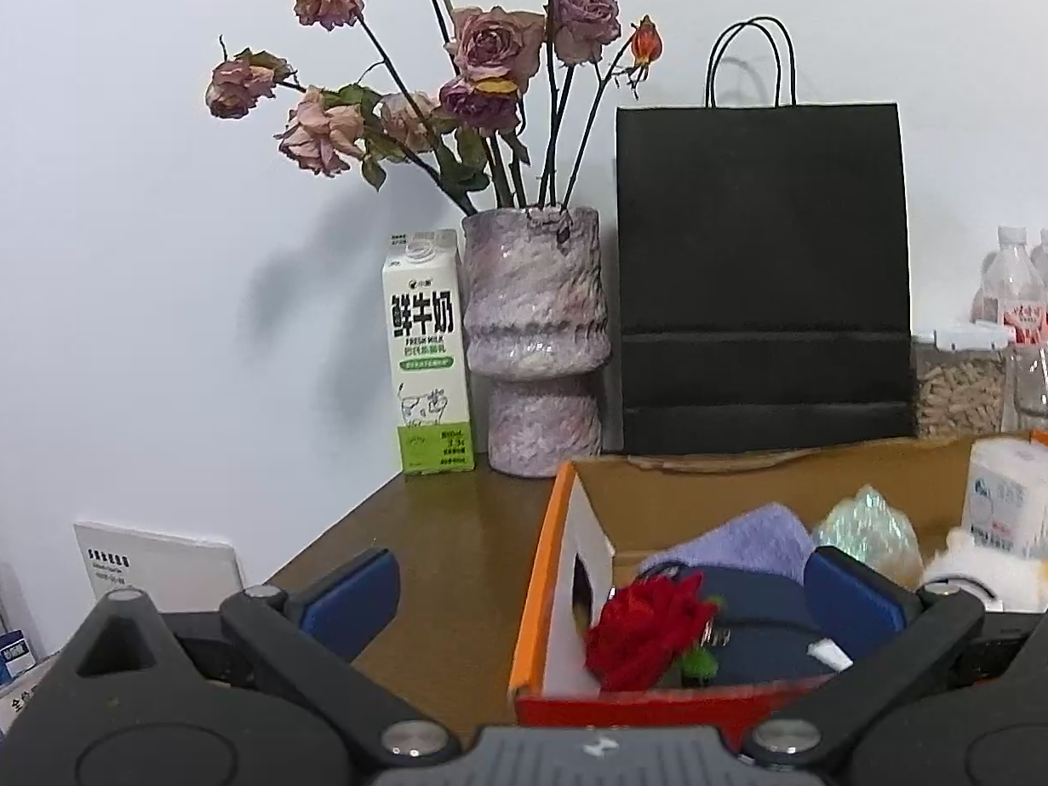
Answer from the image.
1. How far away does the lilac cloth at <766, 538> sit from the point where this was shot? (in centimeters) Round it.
Approximately 35 cm
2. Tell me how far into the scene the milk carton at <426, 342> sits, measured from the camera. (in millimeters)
Approximately 583 mm
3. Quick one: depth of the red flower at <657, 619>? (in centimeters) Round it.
Approximately 22 cm
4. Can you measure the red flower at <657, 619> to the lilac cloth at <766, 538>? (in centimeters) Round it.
Approximately 15 cm
